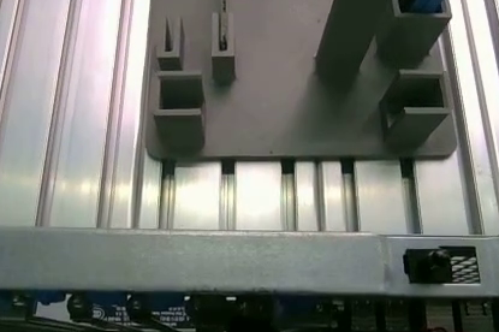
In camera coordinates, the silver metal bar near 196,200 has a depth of 30.9 cm.
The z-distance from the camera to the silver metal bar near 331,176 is 31.5 cm.
